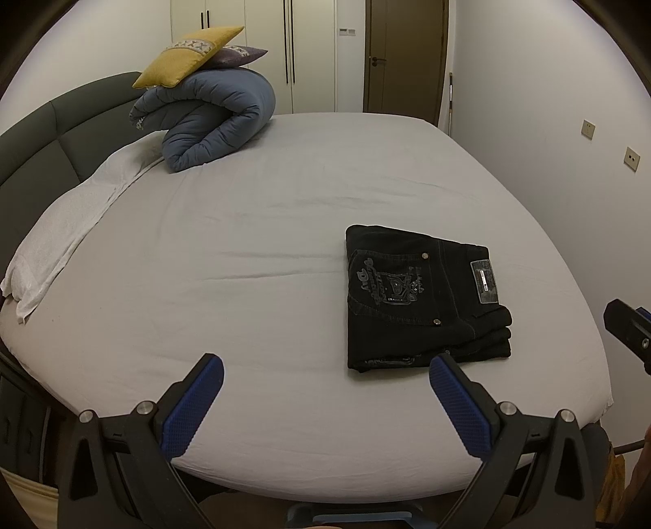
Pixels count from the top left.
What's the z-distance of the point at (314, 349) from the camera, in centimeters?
The point at (314, 349) appears at a camera distance of 33.1 centimeters.
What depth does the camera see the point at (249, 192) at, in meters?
The range from the camera to the point at (249, 192) is 0.639 meters.
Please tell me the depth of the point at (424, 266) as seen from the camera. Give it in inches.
The depth of the point at (424, 266) is 14.5 inches.
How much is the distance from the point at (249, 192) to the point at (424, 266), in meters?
Straight-line distance, the point at (249, 192) to the point at (424, 266): 0.504 meters.
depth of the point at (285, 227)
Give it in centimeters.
The depth of the point at (285, 227) is 51.9 centimeters.
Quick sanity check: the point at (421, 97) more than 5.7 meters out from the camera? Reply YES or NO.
NO
